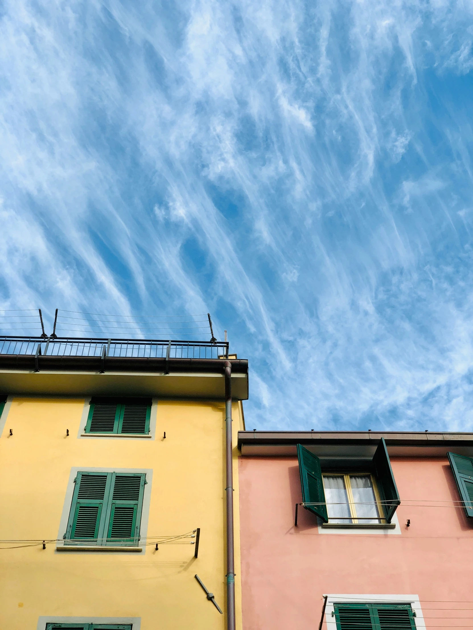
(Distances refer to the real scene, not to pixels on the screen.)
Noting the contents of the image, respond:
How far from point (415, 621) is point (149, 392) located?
7.22 metres

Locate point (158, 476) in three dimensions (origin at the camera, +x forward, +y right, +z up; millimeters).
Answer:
(12086, -1607, -3340)

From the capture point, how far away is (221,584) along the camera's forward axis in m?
10.6

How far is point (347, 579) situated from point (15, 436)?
7429 mm

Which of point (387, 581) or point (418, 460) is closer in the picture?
point (387, 581)

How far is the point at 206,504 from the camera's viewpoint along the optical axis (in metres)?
11.7

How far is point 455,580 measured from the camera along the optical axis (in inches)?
423

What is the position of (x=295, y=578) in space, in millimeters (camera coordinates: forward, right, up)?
(10727, 1087, -4826)

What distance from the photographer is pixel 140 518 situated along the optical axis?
37.4 feet

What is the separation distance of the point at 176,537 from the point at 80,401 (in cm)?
416

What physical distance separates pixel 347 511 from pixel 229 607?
10.4ft

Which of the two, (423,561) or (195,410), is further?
(195,410)

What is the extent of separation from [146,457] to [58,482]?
184 centimetres

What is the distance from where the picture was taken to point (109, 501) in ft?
38.1

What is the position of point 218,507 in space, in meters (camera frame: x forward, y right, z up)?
(11.66, -0.36, -3.84)

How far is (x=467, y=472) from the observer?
12414 millimetres

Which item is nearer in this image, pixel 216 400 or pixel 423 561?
pixel 423 561

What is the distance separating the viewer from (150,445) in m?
12.7

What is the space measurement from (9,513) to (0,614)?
75.0 inches

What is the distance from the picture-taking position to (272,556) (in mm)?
11055

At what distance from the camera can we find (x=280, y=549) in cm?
1115
